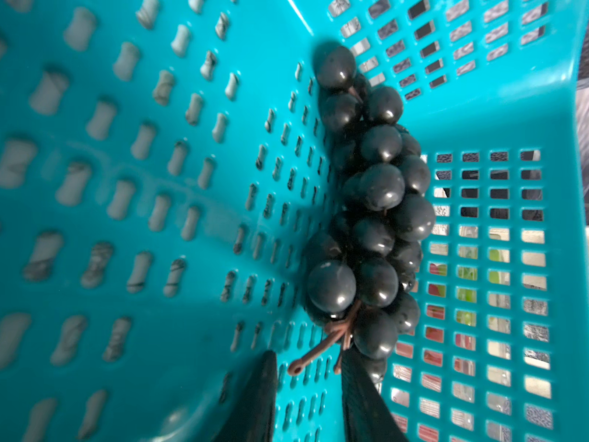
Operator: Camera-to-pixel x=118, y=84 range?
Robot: 6.3 centimeters
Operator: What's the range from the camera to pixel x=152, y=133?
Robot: 6.9 centimeters
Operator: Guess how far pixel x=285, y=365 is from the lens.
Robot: 10.8 centimeters
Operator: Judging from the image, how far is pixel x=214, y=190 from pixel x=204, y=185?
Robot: 0.4 centimeters
